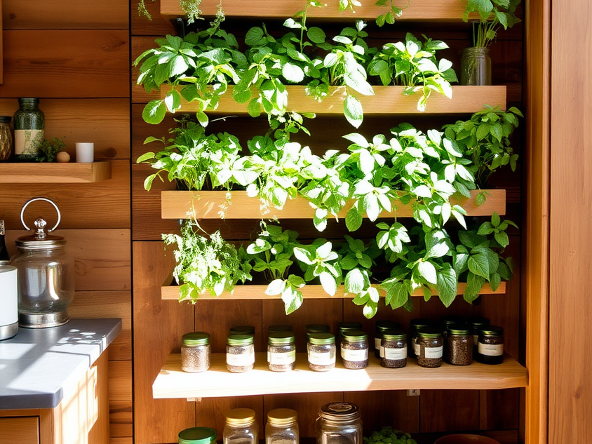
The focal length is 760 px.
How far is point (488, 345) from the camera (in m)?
2.264
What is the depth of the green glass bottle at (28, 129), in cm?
218.8
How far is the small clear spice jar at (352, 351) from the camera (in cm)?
220.7
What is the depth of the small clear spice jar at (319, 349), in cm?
218.2
